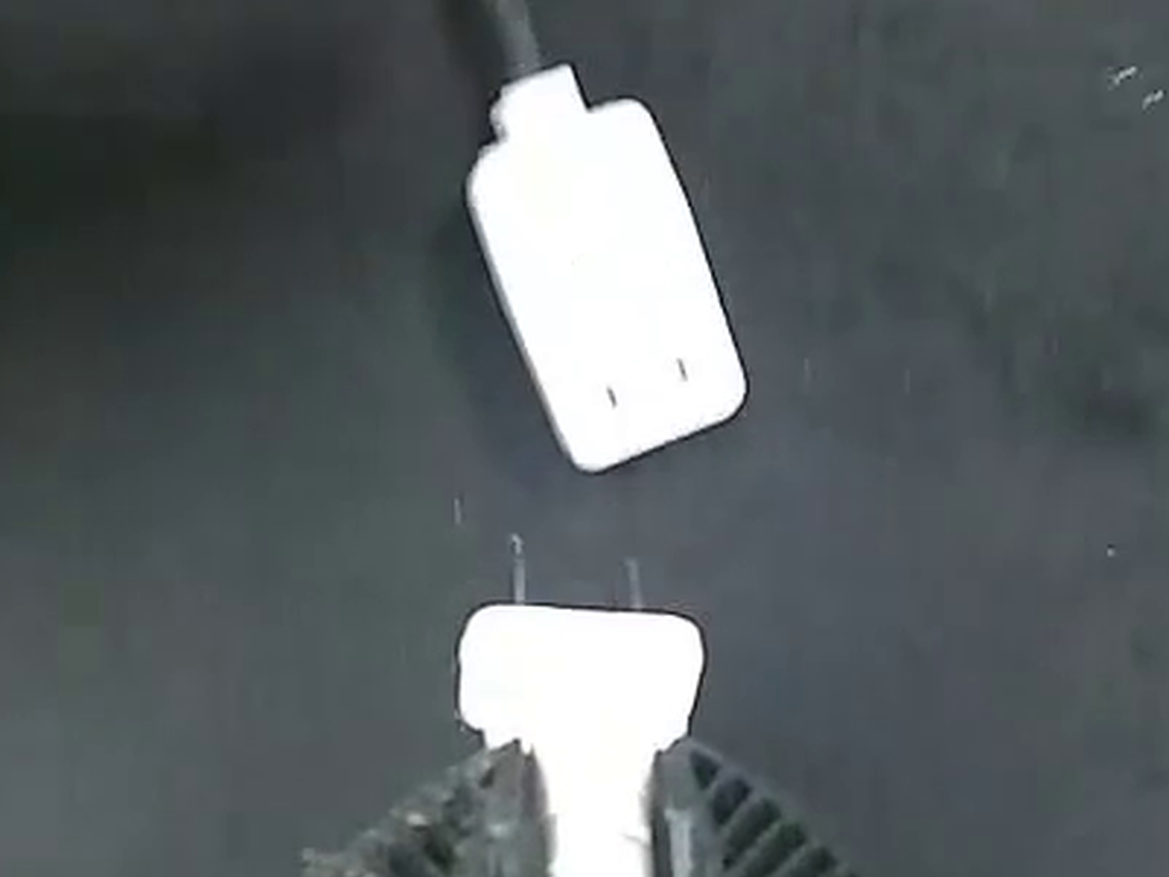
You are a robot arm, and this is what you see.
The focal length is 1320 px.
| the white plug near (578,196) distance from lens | 20 centimetres. |
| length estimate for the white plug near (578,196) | 6 centimetres. |
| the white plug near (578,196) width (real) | 3 centimetres. |
